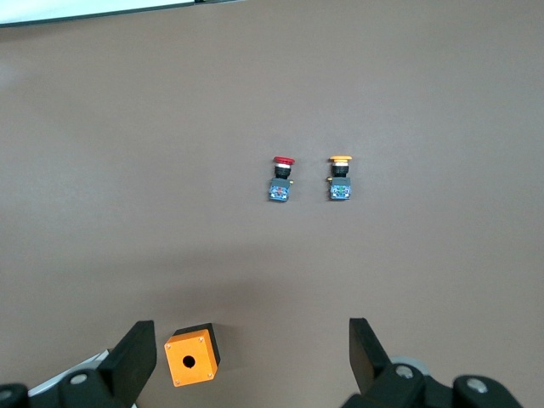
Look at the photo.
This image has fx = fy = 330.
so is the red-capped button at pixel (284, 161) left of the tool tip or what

no

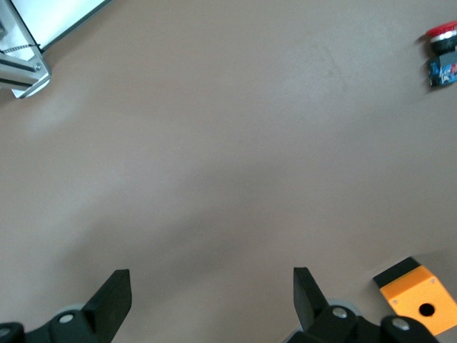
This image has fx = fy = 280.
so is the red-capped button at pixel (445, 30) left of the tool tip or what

no

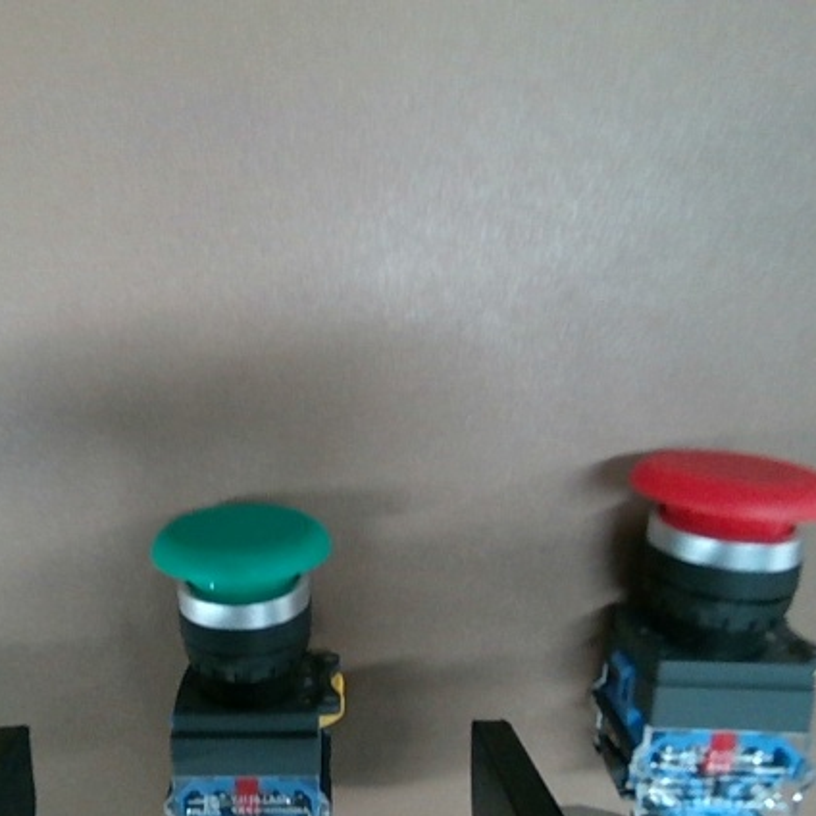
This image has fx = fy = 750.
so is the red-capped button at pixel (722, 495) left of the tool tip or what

no

